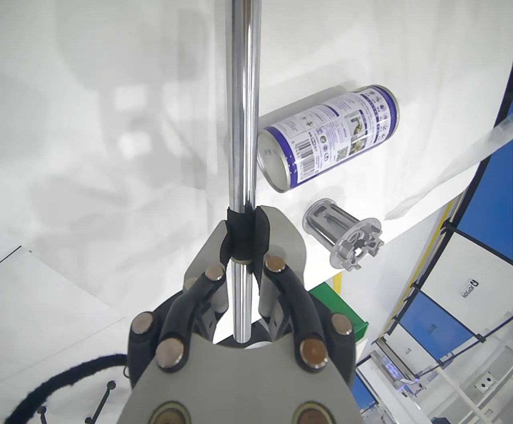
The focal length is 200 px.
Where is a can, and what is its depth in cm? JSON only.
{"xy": [328, 137], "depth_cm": 11.9}
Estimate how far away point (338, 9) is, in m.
0.118
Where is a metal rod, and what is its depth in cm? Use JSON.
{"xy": [243, 99], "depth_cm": 9.0}
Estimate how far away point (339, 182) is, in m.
0.205
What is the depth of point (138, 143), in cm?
11.8
